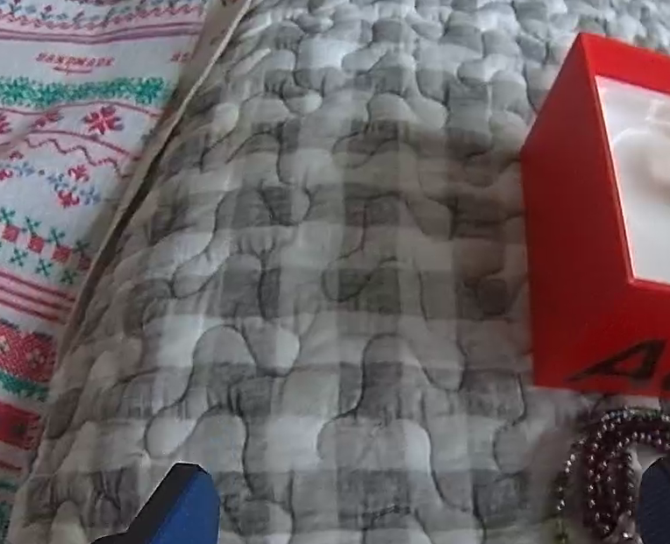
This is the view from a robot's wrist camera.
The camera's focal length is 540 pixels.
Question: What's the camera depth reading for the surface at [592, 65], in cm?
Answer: 17 centimeters

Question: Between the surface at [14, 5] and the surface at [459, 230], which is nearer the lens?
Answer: the surface at [459, 230]

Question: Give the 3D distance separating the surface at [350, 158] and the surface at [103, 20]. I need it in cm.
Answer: 18 centimeters

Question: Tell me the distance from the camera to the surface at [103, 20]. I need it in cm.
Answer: 30 centimeters

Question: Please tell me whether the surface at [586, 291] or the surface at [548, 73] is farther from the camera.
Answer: the surface at [548, 73]

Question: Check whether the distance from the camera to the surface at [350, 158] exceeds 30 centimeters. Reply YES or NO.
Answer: NO

